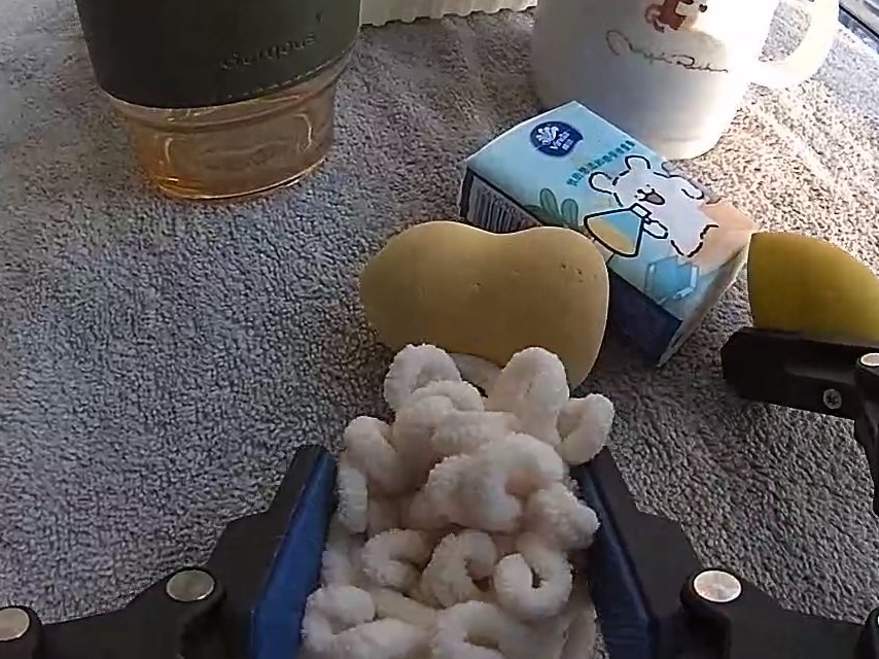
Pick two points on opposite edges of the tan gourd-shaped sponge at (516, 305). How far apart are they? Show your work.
True size ≈ 5.8 cm
Opposite edges: (359, 295), (610, 312)
Size in pixels = √((610 - 359)² + (312 - 295)²) = 252 px
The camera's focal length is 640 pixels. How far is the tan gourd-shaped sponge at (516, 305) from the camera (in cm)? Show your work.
Depth = focal length · true size / size in pixels = 640 · 5.8 / 252 = 14.7 cm
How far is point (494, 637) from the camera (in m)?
0.086
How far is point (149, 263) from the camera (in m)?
0.174
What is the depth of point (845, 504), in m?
0.140
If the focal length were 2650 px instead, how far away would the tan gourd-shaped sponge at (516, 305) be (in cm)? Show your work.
Depth = focal length · true size / size in pixels = 2650 · 5.8 / 252 = 61.0 cm
